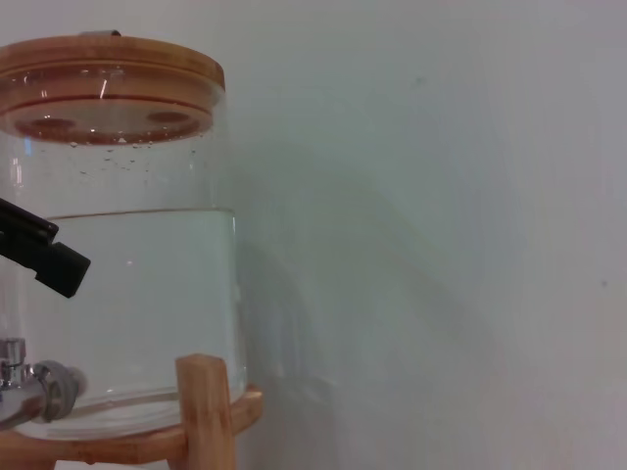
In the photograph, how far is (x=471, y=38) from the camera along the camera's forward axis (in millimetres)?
410

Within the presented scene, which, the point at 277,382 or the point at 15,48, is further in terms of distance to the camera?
the point at 277,382

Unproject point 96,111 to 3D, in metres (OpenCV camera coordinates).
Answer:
(-0.127, -0.072, 0.339)

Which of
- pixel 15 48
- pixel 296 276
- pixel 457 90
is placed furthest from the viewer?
pixel 296 276

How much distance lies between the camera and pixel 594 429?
0.382 m

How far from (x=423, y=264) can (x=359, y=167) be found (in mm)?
89

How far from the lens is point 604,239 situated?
1.230 ft

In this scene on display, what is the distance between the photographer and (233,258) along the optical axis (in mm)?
393

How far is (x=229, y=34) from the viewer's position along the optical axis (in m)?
0.510

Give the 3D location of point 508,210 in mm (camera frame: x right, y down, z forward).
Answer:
(127, -19, 402)

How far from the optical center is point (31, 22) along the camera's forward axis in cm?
64.0

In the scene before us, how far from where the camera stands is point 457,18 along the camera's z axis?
41.5 centimetres

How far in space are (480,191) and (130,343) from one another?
9.74 inches

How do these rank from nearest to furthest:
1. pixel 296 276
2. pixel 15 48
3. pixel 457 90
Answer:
pixel 15 48, pixel 457 90, pixel 296 276

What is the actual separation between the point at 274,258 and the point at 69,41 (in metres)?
0.233

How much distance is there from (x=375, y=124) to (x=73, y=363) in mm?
262

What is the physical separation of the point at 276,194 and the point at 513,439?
255 millimetres

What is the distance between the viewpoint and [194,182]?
1.215 ft

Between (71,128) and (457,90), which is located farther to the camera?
(457,90)

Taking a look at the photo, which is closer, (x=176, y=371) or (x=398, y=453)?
(x=176, y=371)

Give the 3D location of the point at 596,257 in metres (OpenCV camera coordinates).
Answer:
(0.174, 0.012, 0.378)

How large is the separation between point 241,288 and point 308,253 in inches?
2.97

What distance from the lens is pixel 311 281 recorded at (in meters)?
0.478
